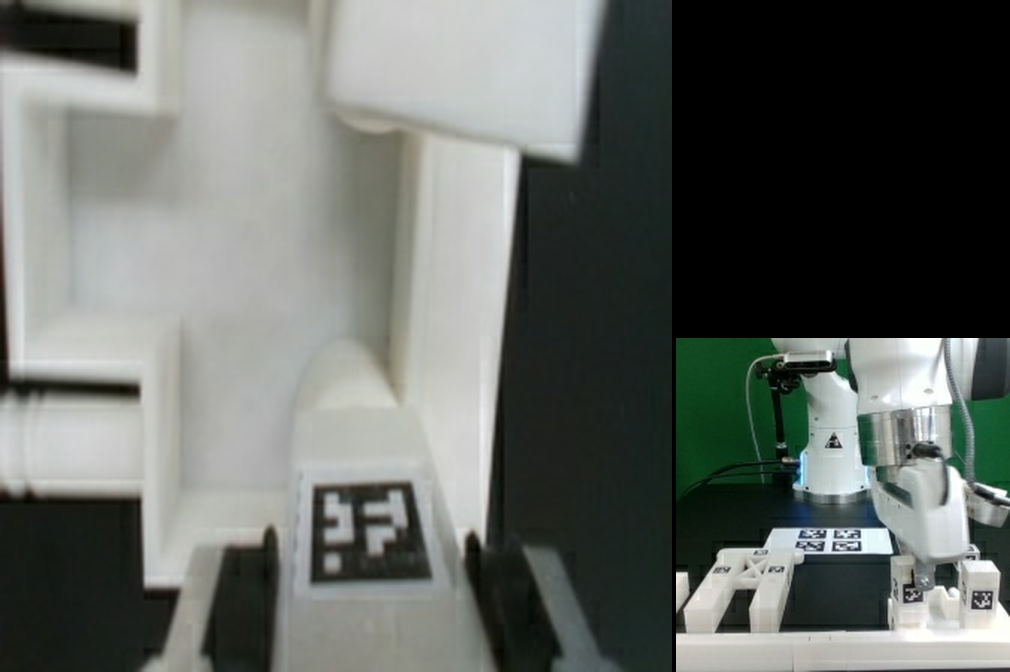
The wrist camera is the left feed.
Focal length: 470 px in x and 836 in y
Q1. Estimate depth: the dark table at pixel (601, 391).
A1. 15.8 cm.

Q2. How far are the dark table at pixel (601, 391) and the spot at (550, 238) from each other?
A2. 3.6 cm.

Q3. Report the depth value at the spot at (589, 412).
A3. 15.9 cm.

Q4. how far away is the spot at (169, 85) from the camera in this shot
A4. 12.2 cm.

Q5. what is distance of the spot at (520, 313) to the camera
A5. 15.2 cm.

Q6. Looking from the camera, how much further away is the spot at (313, 334) than the spot at (499, 244)?
A6. 2.6 cm.

